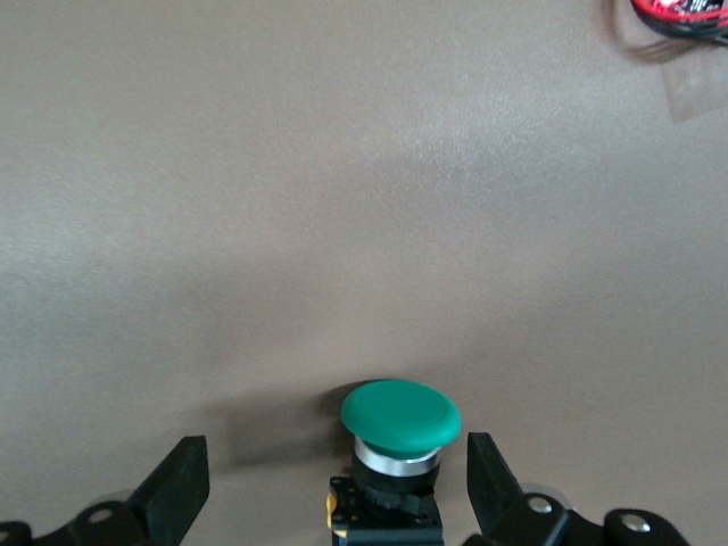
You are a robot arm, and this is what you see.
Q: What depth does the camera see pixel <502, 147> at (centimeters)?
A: I'd say 15.5 cm.
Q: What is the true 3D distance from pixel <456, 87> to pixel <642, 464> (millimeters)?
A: Best guess: 168 mm.
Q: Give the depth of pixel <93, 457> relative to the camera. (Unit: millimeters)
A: Its depth is about 152 mm.
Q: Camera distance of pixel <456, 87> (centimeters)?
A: Roughly 15.0 cm.
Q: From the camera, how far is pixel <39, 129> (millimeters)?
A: It's about 136 mm away.
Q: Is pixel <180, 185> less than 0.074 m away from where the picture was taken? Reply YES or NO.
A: NO
